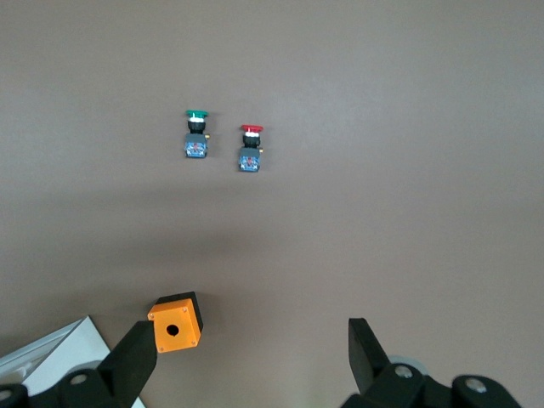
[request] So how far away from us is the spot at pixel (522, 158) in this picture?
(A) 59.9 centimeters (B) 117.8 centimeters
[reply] A
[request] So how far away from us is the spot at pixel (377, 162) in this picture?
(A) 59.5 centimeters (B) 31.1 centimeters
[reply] A
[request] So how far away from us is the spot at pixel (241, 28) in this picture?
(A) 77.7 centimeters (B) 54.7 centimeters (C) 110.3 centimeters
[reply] B
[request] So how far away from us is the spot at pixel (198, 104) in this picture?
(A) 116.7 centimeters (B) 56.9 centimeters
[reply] B
